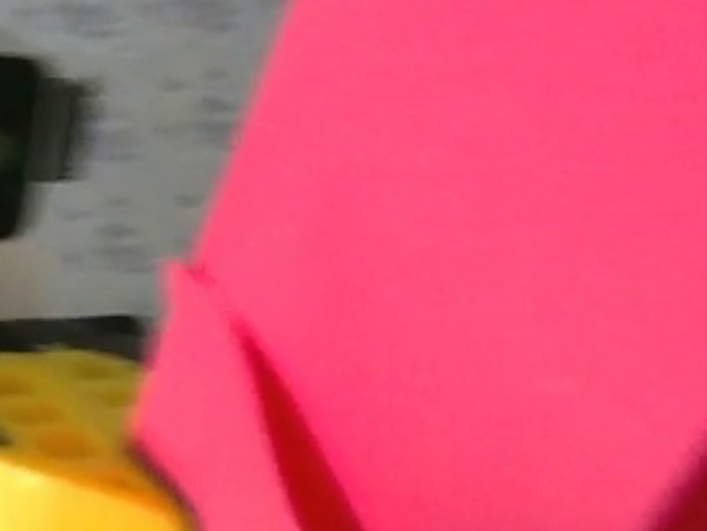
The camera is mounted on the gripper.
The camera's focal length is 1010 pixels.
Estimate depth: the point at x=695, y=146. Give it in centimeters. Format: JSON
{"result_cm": 7.7}

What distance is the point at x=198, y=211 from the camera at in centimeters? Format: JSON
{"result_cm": 76.6}

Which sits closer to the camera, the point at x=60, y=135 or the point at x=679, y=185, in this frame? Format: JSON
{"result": "point at x=679, y=185"}

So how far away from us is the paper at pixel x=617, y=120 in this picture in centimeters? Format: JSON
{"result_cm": 8.2}

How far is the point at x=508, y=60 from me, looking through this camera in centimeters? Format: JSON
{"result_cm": 8.9}

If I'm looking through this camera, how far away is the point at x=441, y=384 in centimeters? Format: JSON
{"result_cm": 9.4}

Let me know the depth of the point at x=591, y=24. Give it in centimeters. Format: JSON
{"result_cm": 8.3}

